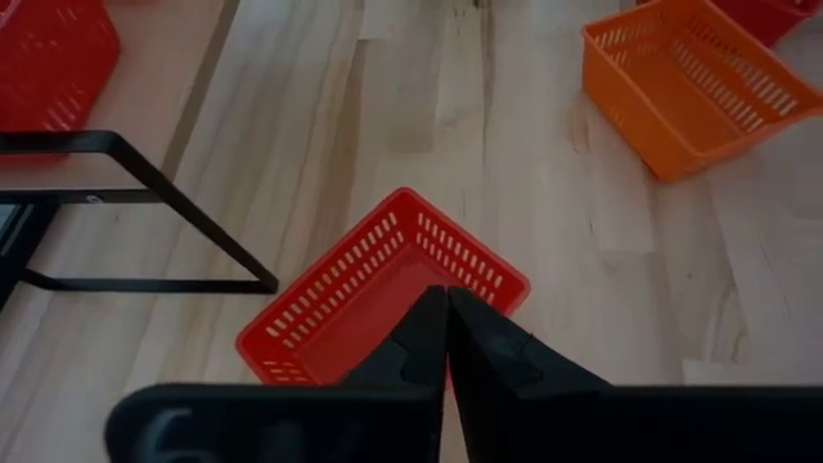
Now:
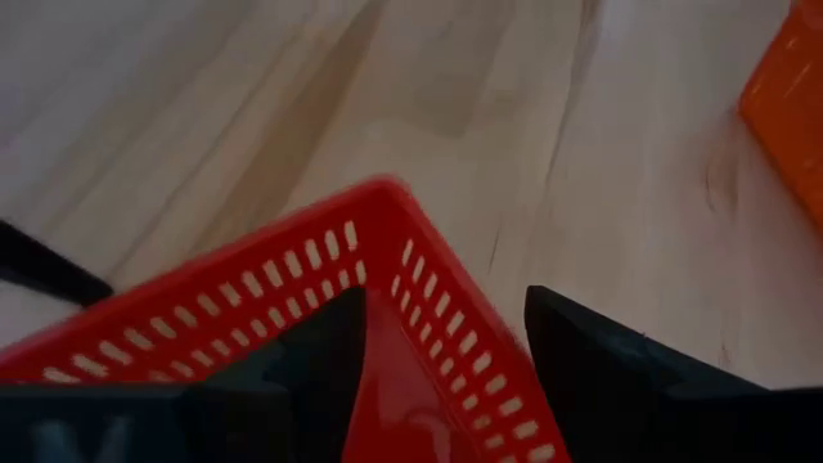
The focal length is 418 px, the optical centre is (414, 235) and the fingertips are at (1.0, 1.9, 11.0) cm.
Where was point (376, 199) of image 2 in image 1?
[401, 199]
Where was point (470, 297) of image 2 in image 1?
[461, 234]
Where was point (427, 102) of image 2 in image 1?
[404, 135]
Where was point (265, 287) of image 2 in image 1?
[356, 257]
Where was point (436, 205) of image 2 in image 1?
[427, 191]
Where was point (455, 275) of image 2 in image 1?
[447, 222]
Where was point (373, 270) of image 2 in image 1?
[406, 233]
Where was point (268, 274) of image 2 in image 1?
[356, 251]
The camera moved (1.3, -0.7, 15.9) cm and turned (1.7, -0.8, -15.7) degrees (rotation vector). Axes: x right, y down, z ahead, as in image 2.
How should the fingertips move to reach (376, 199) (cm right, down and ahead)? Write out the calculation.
Same point in image 1: (401, 199)
Lens distortion: small
Corrected for the turn = (401, 199) rotated by (-1.7, 0.8, 15.7) degrees = (415, 210)
Parallax in x = 415 − 376 = 39 px
Pixels from centre = 415 − 414 = 1 px
Depth = (focal length × move right − pixels from centre × move ahead) / parallax = (418 × 1.3 − 1 × 15.9) / 39 = (543.4 − 15.9) / 39 = 527.5 / 39 = 13.5 cm
Right of the camera = (x − centre x) × depth / focal length = (376 − 414) × 13.5 / 418 = -1.2 cm
Down from the camera = (y − centre y) × depth / focal length = (199 − 235) × 13.5 / 418 = -1.2 cm
From the fingertips = (right, down, depth) − fingertips = (-1.2, -1.2, 13.5) − (1.0, 1.9, 11.0) = (-2.2, -3.1, 2.5) cm
If I closed now, would that point be between the fingertips? no
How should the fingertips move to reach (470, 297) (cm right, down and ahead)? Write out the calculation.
Same point in image 1: (461, 234)
Lens distortion: small, but the parallax is too slight for a reliable depth
Depth by eye ≈ 11.3 cm
Right of the camera = (x − centre x) × depth / focal length = (470 − 414) × 11.3 / 418 = 1.5 cm
Down from the camera = (y − centre y) × depth / focal length = (297 − 235) × 11.3 / 418 = 1.7 cm
From the fingertips = (right, down, depth) − fingertips = (1.5, 1.7, 11.3) − (1.0, 1.9, 11.0) = (0.5, -0.2, 0.3) cm
If I closed now, would that point be between the fingertips? yes
